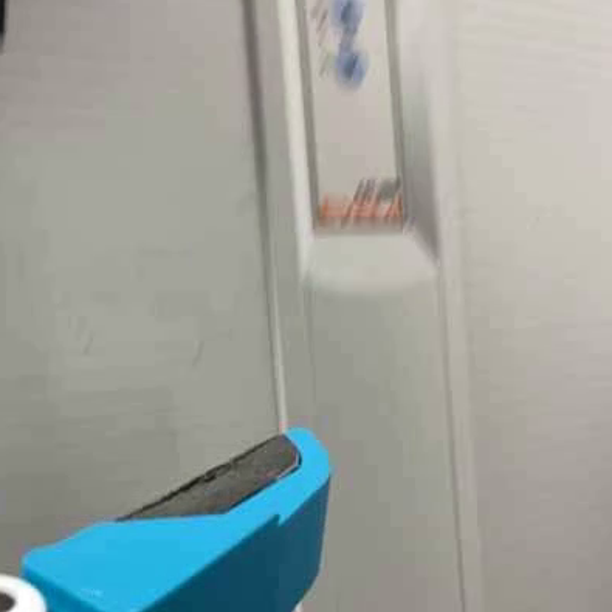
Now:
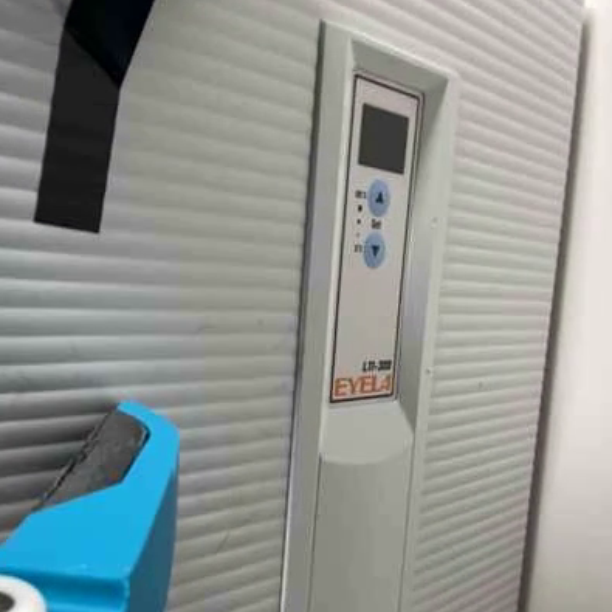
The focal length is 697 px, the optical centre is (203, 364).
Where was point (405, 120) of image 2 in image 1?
out of view
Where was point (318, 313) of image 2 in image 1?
[280, 132]
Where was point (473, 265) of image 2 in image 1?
[492, 77]
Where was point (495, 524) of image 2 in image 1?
[594, 386]
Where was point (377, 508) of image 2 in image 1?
[401, 351]
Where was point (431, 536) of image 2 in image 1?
[491, 391]
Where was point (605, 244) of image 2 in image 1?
out of view
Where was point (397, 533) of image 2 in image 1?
[437, 383]
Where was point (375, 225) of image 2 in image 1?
[346, 37]
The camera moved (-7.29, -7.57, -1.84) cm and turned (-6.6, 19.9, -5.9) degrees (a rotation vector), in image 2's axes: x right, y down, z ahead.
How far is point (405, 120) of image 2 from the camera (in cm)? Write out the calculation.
Same point in image 1: out of view, so can't triangulate
Depth by eye: about 21.9 cm
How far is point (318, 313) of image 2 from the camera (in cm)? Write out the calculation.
Same point in image 1: (280, 132)
Lens distortion: small
With the camera's turn undone = (280, 132) rotated by (6.6, -19.9, 5.9) degrees = (62, 30)
Disparity in y = 30 - 313 = -283 px
Pixels from centre = 30 - 364 = -334 px
Depth = (focal length * move down - pixels from centre * move ahead) / disparity = (697 * (-7.57) - (-334) * (-1.84)) / (-283) = (-5276.29 - 614.56) / (-283) = -5890.85 / (-283) = 20.8 cm
